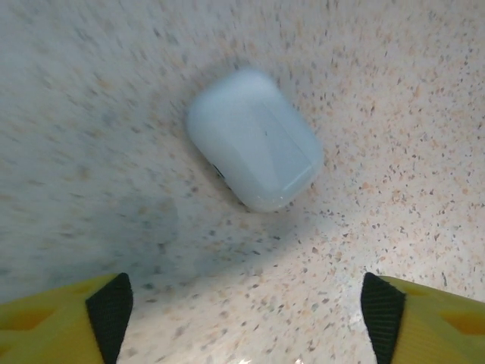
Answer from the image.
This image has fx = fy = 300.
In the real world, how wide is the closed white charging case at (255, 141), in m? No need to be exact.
The closed white charging case at (255, 141): about 0.06 m.
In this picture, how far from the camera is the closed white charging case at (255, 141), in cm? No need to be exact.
Roughly 12 cm from the viewpoint.
